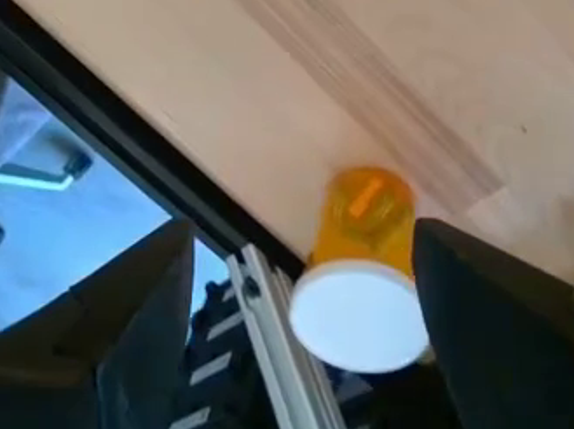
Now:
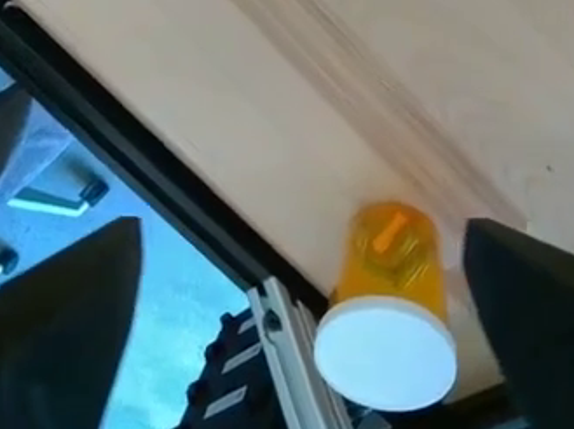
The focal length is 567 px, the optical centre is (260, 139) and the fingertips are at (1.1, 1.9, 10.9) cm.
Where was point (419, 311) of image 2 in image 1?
[393, 274]
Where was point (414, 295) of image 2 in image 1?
[388, 258]
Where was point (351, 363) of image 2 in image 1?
[327, 327]
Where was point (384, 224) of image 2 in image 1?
[360, 189]
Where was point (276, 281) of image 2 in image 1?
[254, 248]
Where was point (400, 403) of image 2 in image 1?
[375, 365]
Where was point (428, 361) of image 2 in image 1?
[400, 324]
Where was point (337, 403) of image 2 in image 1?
[316, 367]
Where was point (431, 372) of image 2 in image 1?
[403, 334]
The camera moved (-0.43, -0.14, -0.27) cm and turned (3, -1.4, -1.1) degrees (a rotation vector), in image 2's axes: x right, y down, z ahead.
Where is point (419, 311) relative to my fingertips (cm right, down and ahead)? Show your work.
In image 1: (393, 274)
Lens distortion: small
With the camera's turn undone = (393, 274) rotated by (-3, 1.4, 1.1) degrees = (407, 309)
Parallax in x = 407 - 419 = -12 px
Pixels from centre = 407 - 260 = 147 px
Depth = (focal length × move right - pixels from centre × move ahead) / parallax = (567 × (-0.43) - 147 × (-0.27)) / (-12) = (-243.81 - (-39.69)) / (-12) = -204.12 / (-12) = 17.0 cm
Right of the camera = (x - centre x) × depth / focal length = (419 - 260) × 17.0 / 567 = 4.8 cm
Down from the camera = (y - centre y) × depth / focal length = (311 - 139) × 17.0 / 567 = 5.2 cm
From the fingertips = (right, down, depth) - fingertips = (4.8, 5.2, 17.0) - (1.1, 1.9, 10.9) = (3.7, 3.3, 6.1) cm
Would the fingertips close on that exact spot? no
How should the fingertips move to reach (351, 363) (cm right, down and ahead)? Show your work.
In image 1: (327, 327)
Lens distortion: small
With the camera's turn undone = (327, 327) rotated by (-3, 1.4, 1.1) degrees = (339, 363)
Parallax in x = 339 - 351 = -12 px
Pixels from centre = 339 - 260 = 79 px
Depth = (focal length × move right - pixels from centre × move ahead) / parallax = (567 × (-0.43) - 79 × (-0.27)) / (-12) = (-243.81 - (-21.33)) / (-12) = -222.48 / (-12) = 18.5 cm
Right of the camera = (x - centre x) × depth / focal length = (351 - 260) × 18.5 / 567 = 3.0 cm
Down from the camera = (y - centre y) × depth / focal length = (363 - 139) × 18.5 / 567 = 7.3 cm
From the fingertips = (right, down, depth) - fingertips = (3.0, 7.3, 18.5) - (1.1, 1.9, 10.9) = (1.9, 5.4, 7.6) cm
Would the fingertips close on that exact spot? no
